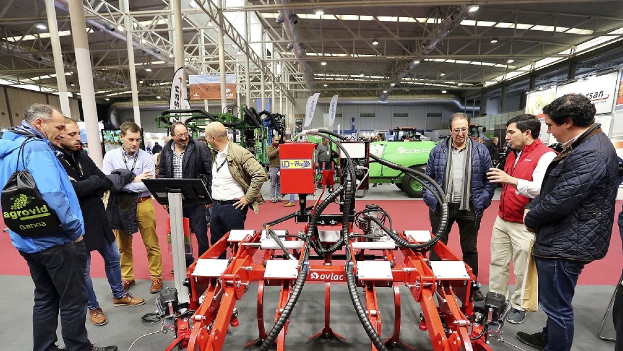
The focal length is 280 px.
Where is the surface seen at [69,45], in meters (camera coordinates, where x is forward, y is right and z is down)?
(12.27, -10.55, -5.67)

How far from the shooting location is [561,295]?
5.53 feet

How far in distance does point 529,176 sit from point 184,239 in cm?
276

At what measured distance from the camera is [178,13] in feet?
16.4

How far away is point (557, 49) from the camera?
39.6 feet

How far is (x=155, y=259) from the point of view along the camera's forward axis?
114 inches

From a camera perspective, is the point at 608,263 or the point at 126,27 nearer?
the point at 608,263

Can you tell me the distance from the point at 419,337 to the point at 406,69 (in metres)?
13.2

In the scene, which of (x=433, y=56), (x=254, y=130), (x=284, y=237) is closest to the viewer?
(x=284, y=237)

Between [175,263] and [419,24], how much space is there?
1073cm

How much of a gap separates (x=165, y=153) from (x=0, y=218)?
19.5 feet

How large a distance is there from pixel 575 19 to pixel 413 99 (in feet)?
41.1

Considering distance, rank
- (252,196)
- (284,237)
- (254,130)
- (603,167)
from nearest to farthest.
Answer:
(603,167), (284,237), (252,196), (254,130)

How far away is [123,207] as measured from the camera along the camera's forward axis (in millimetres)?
2640

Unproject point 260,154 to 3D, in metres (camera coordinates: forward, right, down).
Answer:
(7.73, -1.41, -0.57)

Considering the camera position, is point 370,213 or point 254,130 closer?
point 370,213

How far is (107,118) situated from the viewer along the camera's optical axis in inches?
969

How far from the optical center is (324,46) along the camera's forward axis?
12563 millimetres

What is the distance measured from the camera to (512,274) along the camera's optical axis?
3.14 metres

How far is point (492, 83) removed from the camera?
18489 mm

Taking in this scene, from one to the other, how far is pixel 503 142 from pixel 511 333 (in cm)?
1313

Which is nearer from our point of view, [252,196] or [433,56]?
[252,196]

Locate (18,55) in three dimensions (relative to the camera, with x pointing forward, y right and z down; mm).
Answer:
(10746, -11187, -4573)
